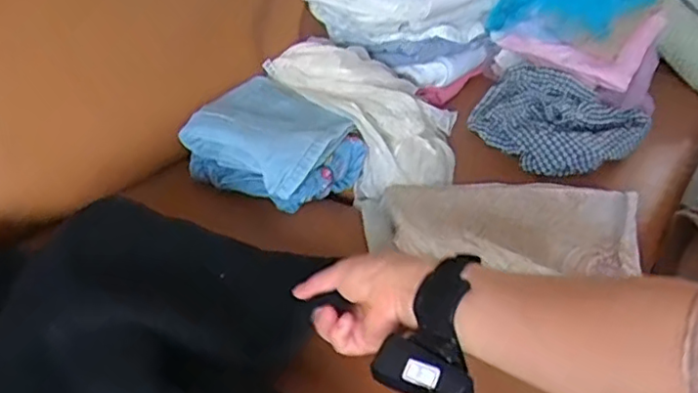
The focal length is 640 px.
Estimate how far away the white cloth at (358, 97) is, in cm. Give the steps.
Edge pixels: (316, 37), (423, 184)
True size: about 24.5 cm
Size in pixels = sqrt((423 - 316)^2 + (184 - 37)^2) = 182 px
Depth = focal length * true size / size in pixels = 640 * 24.5 / 182 = 86.2 cm
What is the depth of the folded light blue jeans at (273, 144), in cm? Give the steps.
Edge pixels: (194, 113), (349, 189)
True size: about 21.4 cm
Size in pixels = sqrt((349 - 194)^2 + (189 - 113)^2) = 173 px
Depth = focal length * true size / size in pixels = 640 * 21.4 / 173 = 79.2 cm
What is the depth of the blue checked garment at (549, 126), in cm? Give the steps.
Edge pixels: (487, 91), (626, 157)
True size: about 19.9 cm
Size in pixels = sqrt((626 - 487)^2 + (157 - 91)^2) = 154 px
Depth = focal length * true size / size in pixels = 640 * 19.9 / 154 = 82.7 cm
